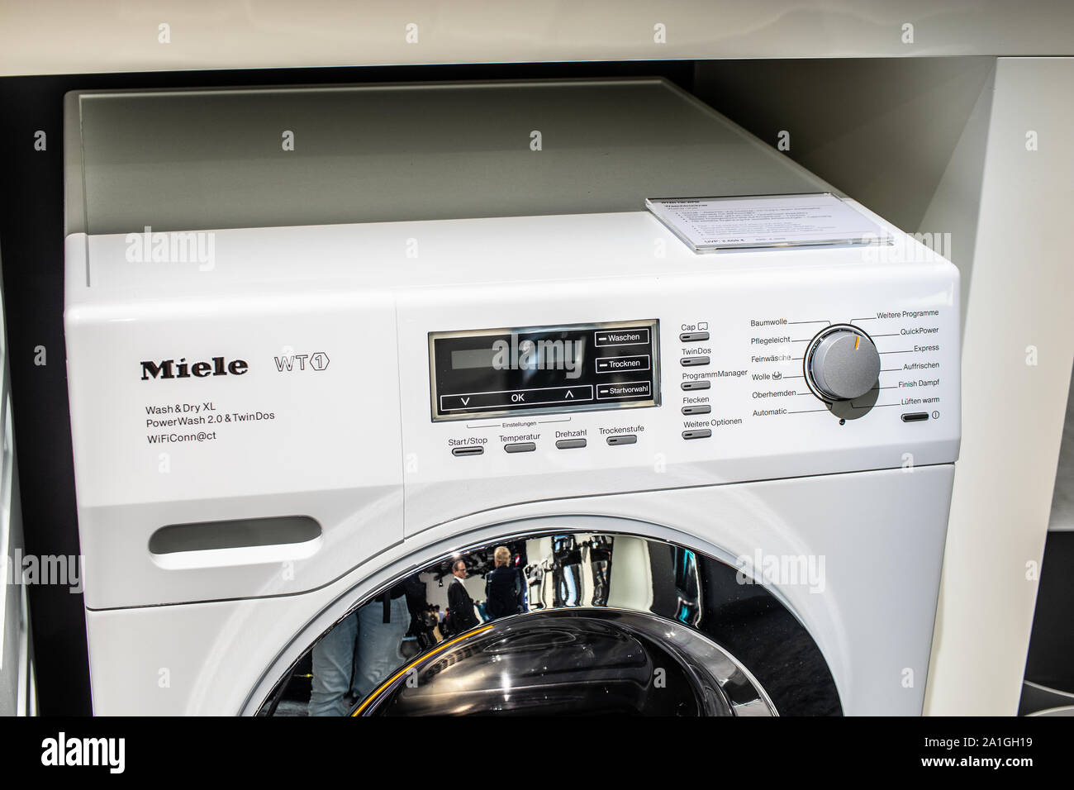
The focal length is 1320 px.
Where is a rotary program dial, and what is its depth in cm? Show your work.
Pixel: (842, 364)
Edge pixels: (833, 402), (852, 325)
Size in pixels = √((852 - 833)² + (402 - 325)²) = 79 px
Actual size ≈ 5.4 cm
Depth = focal length · actual size / size in pixels = 1320 · 5.4 / 79 = 90.2 cm
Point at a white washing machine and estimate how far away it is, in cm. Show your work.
Pixel: (491, 422)
Edge pixels: (72, 364), (948, 481)
Size in pixels = √((948 - 72)² + (481 - 364)²) = 884 px
Actual size ≈ 59.8 cm
Depth = focal length · actual size / size in pixels = 1320 · 59.8 / 884 = 89.3 cm
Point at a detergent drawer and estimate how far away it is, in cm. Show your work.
Pixel: (230, 440)
Edge pixels: (75, 446), (397, 430)
Size in pixels = √((397 - 75)² + (446 - 430)²) = 322 px
Actual size ≈ 20.6 cm
Depth = focal length · actual size / size in pixels = 1320 · 20.6 / 322 = 84.4 cm
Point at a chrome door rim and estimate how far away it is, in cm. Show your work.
Pixel: (691, 624)
Edge pixels: (353, 606), (816, 649)
Size in pixels = √((816 - 353)² + (649 - 606)²) = 465 px
Actual size ≈ 33.6 cm
Depth = focal length · actual size / size in pixels = 1320 · 33.6 / 465 = 95.4 cm
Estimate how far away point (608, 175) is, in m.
1.04
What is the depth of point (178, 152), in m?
1.02
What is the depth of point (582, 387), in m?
0.88
